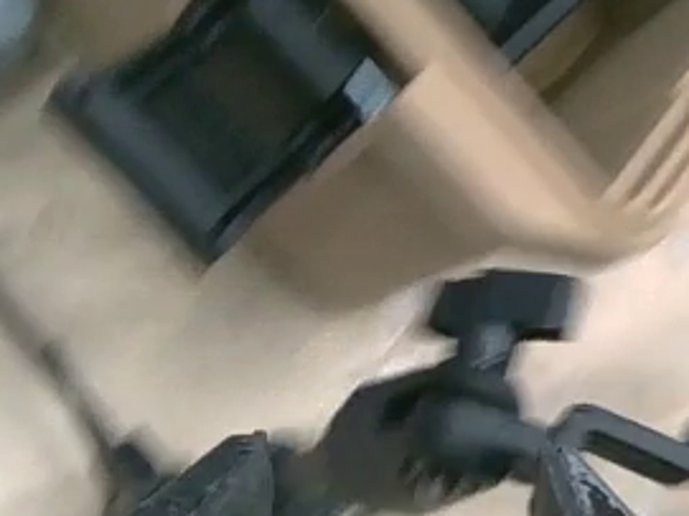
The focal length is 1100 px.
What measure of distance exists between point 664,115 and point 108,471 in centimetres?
20.3

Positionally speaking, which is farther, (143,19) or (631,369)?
(631,369)

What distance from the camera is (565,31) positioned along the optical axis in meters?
0.473

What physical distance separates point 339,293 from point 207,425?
0.216 ft

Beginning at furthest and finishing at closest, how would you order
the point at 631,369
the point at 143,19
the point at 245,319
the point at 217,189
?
the point at 631,369 > the point at 245,319 > the point at 143,19 > the point at 217,189

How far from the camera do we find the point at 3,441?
1.178ft

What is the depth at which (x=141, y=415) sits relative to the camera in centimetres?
37.8

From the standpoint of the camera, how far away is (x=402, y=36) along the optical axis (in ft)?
0.824

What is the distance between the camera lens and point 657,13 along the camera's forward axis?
424 mm

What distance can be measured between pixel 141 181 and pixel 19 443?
15.6cm

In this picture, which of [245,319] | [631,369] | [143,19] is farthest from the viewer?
[631,369]

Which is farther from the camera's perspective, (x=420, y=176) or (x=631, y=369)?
(x=631, y=369)

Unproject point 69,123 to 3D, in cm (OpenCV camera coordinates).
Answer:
(-5.7, -2.8, 23.8)

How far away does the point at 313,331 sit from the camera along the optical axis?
0.411 metres

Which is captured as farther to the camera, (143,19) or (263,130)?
(143,19)

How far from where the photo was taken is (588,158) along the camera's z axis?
308 mm

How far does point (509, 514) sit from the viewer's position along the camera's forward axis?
425 mm

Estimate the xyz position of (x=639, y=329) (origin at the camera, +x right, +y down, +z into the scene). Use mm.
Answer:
(132, 32, 475)

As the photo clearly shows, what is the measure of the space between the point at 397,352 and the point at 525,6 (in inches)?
5.53

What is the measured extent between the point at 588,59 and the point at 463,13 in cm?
6.8

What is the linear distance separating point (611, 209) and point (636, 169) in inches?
0.85

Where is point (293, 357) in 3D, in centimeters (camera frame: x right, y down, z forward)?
(-1.8, 3.7, 40.6)

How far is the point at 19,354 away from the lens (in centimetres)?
36.8
